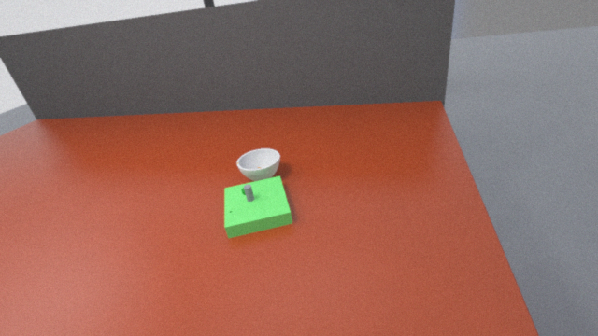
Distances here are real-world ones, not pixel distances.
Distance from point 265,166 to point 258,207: 0.159m
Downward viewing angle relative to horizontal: 30 degrees
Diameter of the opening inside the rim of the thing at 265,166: 0.079m
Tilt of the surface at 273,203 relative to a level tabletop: 0 degrees
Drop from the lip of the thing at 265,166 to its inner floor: 0.037m
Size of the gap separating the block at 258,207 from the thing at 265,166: 0.010m
